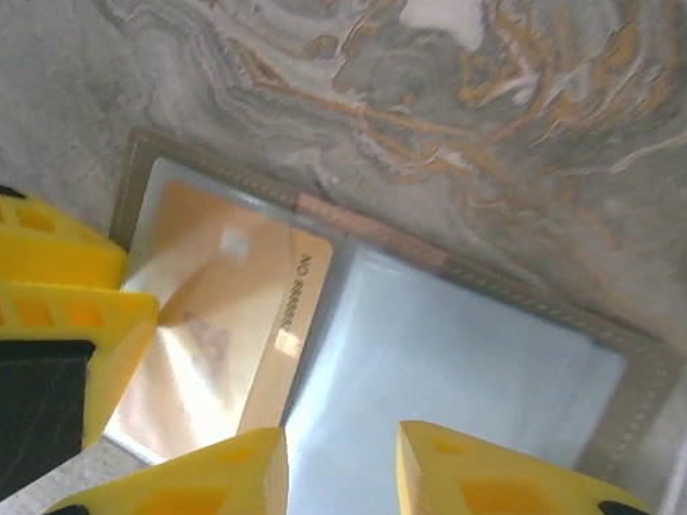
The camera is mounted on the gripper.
### What's the distance to the surface at (192, 413) from the camera position? In millimetres, please. Just the number.
166

### What's the distance to the surface at (297, 246) from the camera position? In millimetres, please. Just the number.
149

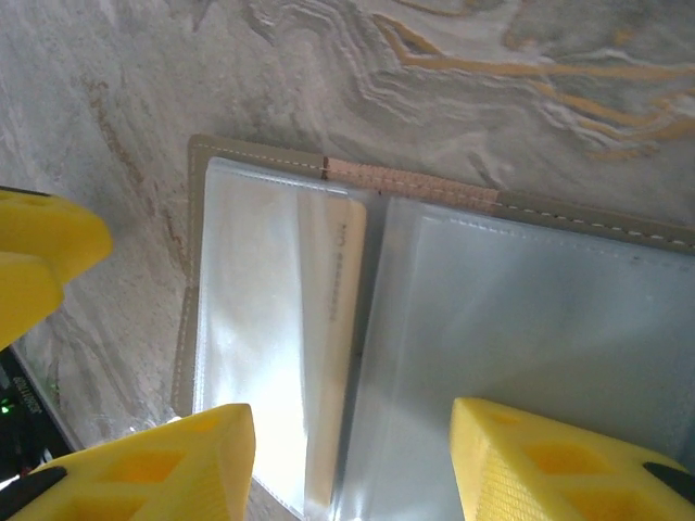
### What's the distance to the surface at (382, 257) from the camera position? In millimetres, please. Just the number.
104

### What's the distance to the surface at (138, 449) from the camera position? In millimetres, please. Just the number.
71

